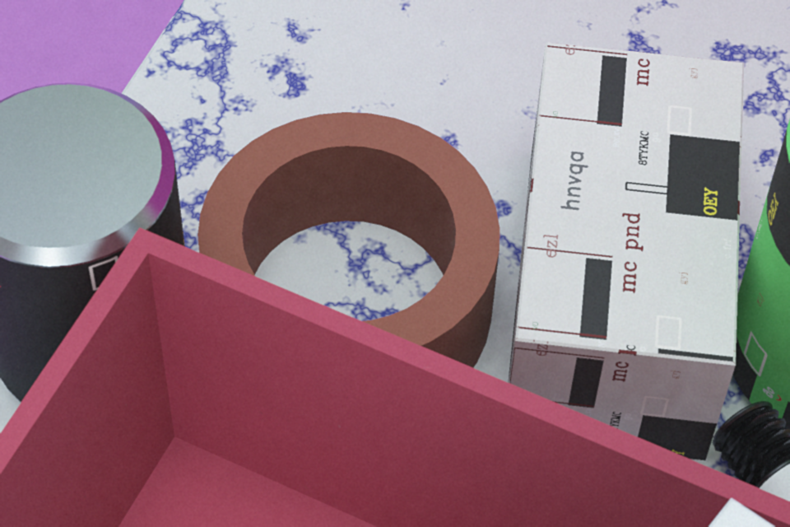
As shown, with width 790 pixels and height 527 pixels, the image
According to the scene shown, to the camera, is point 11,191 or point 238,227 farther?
point 238,227

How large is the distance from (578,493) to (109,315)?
153 millimetres

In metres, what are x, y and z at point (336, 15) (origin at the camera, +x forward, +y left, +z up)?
(0.839, 0.024, 0.103)

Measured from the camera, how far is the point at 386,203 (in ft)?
2.52

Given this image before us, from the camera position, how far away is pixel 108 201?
649 millimetres

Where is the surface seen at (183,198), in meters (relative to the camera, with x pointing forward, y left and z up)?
(0.786, 0.082, 0.025)

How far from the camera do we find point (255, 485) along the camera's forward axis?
71.4 centimetres

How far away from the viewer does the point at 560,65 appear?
0.74 meters

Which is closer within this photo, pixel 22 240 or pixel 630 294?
pixel 22 240

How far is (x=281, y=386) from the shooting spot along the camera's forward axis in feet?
2.15

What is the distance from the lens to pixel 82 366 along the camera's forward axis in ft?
2.01

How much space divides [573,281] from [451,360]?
93mm

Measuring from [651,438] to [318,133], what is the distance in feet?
0.54

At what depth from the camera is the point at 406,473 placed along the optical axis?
26.14 inches

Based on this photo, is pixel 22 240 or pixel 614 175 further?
pixel 614 175

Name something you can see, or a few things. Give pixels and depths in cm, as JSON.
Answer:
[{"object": "box", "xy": [633, 242], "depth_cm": 69.6}]

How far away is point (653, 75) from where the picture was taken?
0.74m

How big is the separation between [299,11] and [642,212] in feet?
0.67
